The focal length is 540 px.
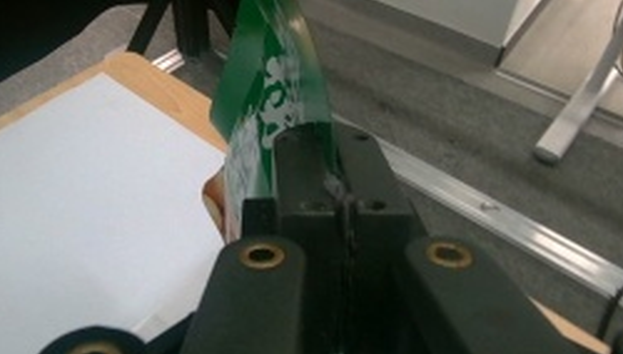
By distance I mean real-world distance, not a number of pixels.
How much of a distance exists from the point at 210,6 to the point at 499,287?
1.634 m

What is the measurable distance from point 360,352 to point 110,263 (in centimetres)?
41.9

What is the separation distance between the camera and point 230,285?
6.7 centimetres

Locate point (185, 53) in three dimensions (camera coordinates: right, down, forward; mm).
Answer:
(-408, -400, 1709)

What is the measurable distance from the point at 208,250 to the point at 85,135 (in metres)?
0.199

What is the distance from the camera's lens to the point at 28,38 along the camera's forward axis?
4.212 feet

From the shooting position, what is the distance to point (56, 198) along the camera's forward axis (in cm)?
50.1

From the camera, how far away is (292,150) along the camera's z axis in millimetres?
105

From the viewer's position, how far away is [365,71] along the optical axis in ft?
5.599

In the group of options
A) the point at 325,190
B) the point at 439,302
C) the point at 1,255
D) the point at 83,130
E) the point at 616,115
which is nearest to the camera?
the point at 439,302

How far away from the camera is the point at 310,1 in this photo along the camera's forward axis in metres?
1.953

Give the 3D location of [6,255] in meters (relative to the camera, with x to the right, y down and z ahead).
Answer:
(-0.265, 0.068, 0.456)

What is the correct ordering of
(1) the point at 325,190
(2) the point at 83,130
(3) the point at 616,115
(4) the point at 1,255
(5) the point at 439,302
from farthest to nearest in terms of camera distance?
(3) the point at 616,115 > (2) the point at 83,130 > (4) the point at 1,255 > (1) the point at 325,190 > (5) the point at 439,302

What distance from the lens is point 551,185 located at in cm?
143.7

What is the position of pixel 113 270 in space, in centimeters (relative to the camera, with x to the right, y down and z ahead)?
(-16.9, 7.9, 45.7)

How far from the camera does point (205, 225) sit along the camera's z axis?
49.7 centimetres

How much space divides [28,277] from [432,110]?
1.328 metres

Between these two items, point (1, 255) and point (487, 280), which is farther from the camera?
point (1, 255)

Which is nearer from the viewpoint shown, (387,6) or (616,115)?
(616,115)

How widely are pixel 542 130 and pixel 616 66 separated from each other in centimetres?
31.5

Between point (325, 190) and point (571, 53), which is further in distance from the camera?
point (571, 53)

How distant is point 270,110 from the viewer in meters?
0.140

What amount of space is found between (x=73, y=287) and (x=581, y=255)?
47.05 inches
